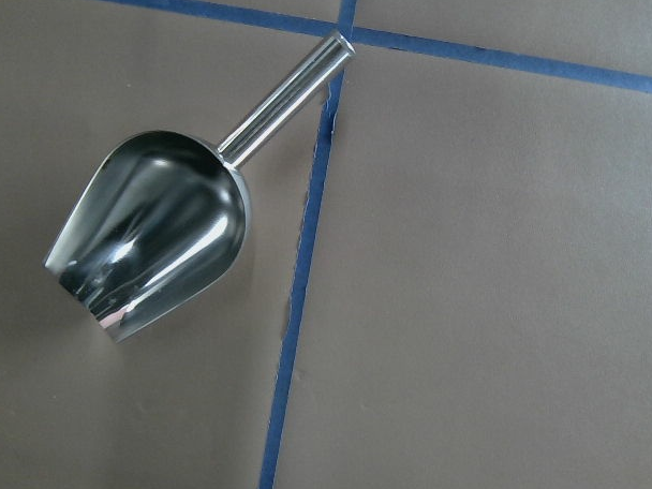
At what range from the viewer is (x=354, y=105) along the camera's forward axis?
1.059ft

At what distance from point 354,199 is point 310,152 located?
43 millimetres

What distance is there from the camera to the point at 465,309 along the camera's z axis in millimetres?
332

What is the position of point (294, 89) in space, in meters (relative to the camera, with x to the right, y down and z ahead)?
(-0.018, -0.086, 0.275)

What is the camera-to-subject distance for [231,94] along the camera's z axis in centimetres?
32.5

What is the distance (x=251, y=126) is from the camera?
0.925 ft

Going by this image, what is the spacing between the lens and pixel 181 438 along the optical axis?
347 millimetres

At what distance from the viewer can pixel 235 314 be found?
338 millimetres

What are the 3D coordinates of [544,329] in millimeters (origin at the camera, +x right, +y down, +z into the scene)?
(147, 57, 332)

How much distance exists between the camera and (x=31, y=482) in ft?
1.16

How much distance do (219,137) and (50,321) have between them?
0.565ft

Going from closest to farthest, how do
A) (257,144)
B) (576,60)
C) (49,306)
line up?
(257,144)
(576,60)
(49,306)

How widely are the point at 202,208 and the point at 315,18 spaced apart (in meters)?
0.14

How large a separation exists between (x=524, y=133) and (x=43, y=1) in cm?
32.7

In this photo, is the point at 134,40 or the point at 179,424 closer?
the point at 134,40

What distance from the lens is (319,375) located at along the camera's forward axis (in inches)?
13.37

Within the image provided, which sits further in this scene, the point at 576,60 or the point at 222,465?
the point at 222,465

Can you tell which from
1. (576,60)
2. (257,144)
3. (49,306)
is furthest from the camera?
(49,306)

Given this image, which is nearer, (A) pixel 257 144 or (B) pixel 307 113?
(A) pixel 257 144

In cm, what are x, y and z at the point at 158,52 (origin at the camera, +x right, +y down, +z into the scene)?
(-11.0, -12.6, 32.4)

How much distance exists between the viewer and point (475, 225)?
327mm

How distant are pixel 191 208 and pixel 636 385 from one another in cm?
31.6

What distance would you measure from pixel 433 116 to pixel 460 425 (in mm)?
210
